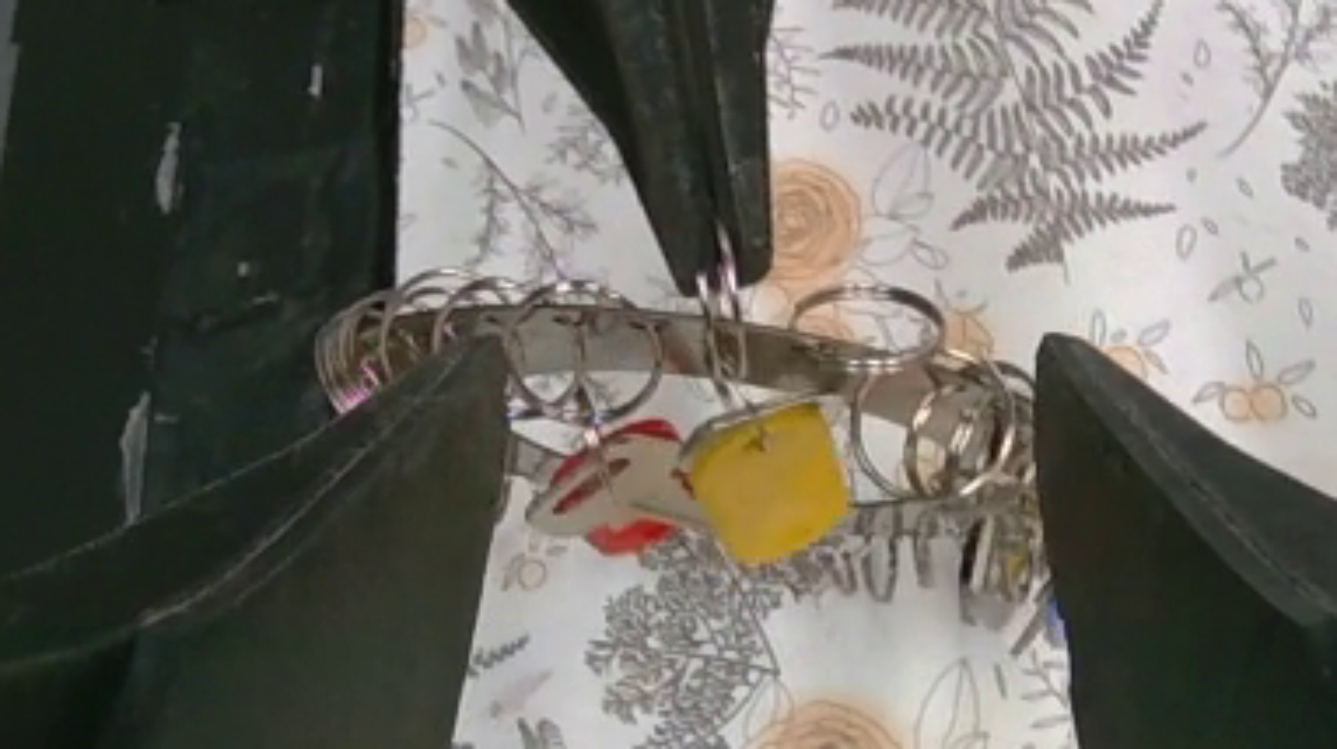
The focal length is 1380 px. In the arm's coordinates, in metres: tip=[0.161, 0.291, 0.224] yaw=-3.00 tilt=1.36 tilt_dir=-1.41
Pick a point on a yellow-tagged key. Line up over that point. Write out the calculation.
Yellow-tagged key: pixel (764, 467)
Where the gripper would land: (810, 524)
Error right in the image ≈ -0.006 m
Error up in the image ≈ 0.007 m
Image right, in the arm's axes = (cos(yaw), sin(yaw)) = (cos(-3.00), sin(-3.00)) = (-0.990, -0.141)
Image up, in the arm's axes = (-sin(yaw), cos(yaw)) = (0.141, -0.990)
Move = error right × image right + error up × image up = -0.006 × (-0.990, -0.141) + 0.007 × (0.141, -0.990) = (0.007, -0.006) m
New position = tip + move = (0.161, 0.291) + (0.007, -0.006) = (0.168, 0.285) m
Distance to move = √(0.007² + (-0.006)²) = 0.009 m
Lined up to begin with (within 0.02 m)? 0.009 < 0.02, so yes
